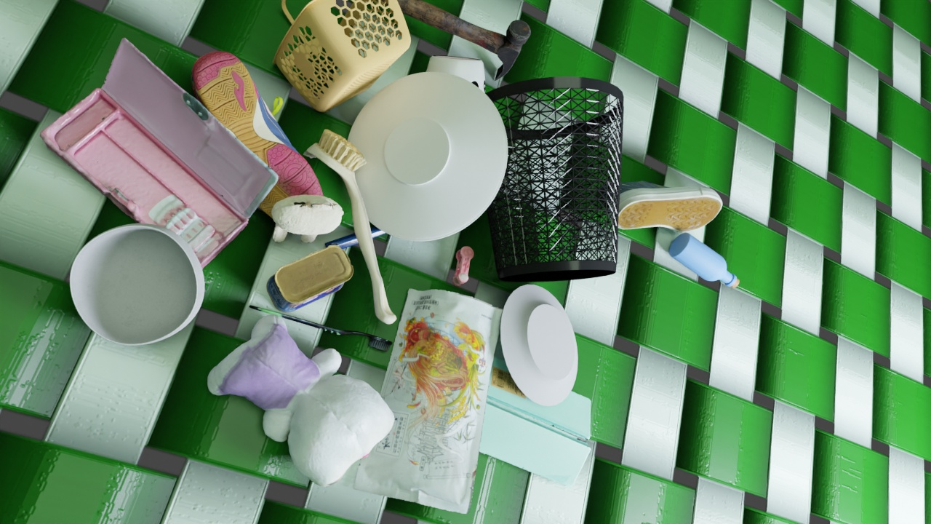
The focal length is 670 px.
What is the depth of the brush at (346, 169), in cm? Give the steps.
Edges: (318, 142), (395, 319)
True size parallel to the image plane ≈ 25.2 cm
Apparent size = sqrt((395 - 318)^2 + (319 - 142)^2) = 193 px
Depth = focal length * true size / apparent size = 670 * 25.2 / 193 = 87.5 cm
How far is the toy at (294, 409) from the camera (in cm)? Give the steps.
Edges: (242, 344), (368, 454)
True size parallel to the image plane ≈ 19.9 cm
Apparent size = sqrt((368 - 242)^2 + (454 - 344)^2) = 167 px
Depth = focal length * true size / apparent size = 670 * 19.9 / 167 = 79.8 cm
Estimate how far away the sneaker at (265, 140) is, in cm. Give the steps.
Edges: (209, 52), (291, 196)
True size parallel to the image plane ≈ 21.0 cm
Apparent size = sqrt((291 - 209)^2 + (196 - 52)^2) = 166 px
Depth = focal length * true size / apparent size = 670 * 21.0 / 166 = 84.8 cm
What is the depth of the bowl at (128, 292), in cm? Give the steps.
Edges: (68, 283), (204, 283)
True size parallel to the image plane ≈ 15.1 cm
Apparent size = 204 - 68 = 136 px
Depth = focal length * true size / apparent size = 670 * 15.1 / 136 = 74.4 cm
